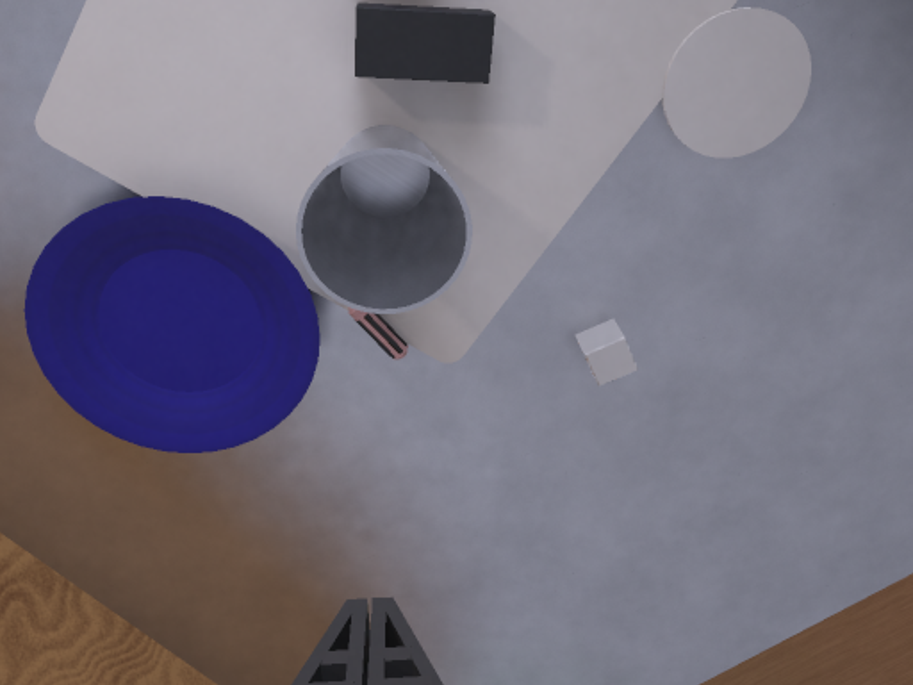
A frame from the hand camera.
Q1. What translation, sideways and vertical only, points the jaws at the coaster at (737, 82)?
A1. 222 mm to the right, then 49 mm up

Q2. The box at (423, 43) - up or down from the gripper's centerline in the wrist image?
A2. Up

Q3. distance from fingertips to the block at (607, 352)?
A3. Roughly 411 mm

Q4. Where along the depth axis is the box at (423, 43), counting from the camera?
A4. Roughly 427 mm

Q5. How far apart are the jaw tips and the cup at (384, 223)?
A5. Roughly 373 mm

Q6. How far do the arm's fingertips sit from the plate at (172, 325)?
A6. Roughly 428 mm

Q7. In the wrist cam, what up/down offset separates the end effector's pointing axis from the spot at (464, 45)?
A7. 74 mm up

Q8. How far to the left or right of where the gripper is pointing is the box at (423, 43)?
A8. 23 mm to the right

